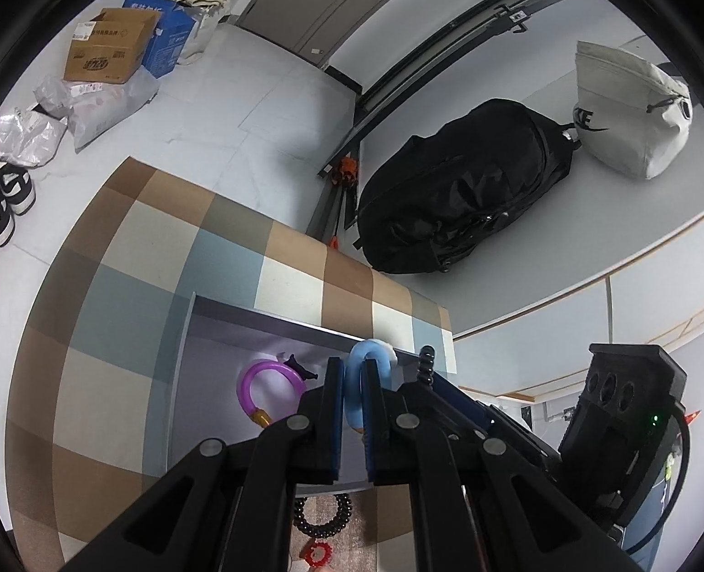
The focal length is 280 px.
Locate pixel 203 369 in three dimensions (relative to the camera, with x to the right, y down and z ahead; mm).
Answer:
(-98, 54, 161)

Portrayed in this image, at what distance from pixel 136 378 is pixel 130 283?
0.064 m

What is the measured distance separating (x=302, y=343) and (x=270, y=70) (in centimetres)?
177.1

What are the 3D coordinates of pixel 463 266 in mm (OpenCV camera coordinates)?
(224, -41, 536)

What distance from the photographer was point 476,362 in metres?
0.653

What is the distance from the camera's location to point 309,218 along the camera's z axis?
0.942 metres

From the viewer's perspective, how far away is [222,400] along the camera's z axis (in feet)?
0.524

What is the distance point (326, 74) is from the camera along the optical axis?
1.759 m

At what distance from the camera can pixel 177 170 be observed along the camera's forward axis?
2.165 ft

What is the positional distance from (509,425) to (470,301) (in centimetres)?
36.0

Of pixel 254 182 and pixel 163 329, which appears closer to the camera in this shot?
pixel 163 329

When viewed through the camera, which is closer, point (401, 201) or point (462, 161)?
point (462, 161)

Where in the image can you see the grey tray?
(187, 353)

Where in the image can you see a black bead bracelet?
(323, 517)

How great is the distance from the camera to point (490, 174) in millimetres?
374

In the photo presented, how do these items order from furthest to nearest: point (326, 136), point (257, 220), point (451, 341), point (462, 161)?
1. point (326, 136)
2. point (462, 161)
3. point (451, 341)
4. point (257, 220)

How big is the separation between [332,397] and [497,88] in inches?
37.89

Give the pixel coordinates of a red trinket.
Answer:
(319, 554)

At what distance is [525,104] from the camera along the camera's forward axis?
51.8 cm

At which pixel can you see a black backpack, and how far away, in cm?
(460, 194), 41.4 cm

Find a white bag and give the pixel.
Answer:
(624, 112)

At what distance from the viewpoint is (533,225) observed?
0.424 meters

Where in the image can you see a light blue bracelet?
(367, 356)
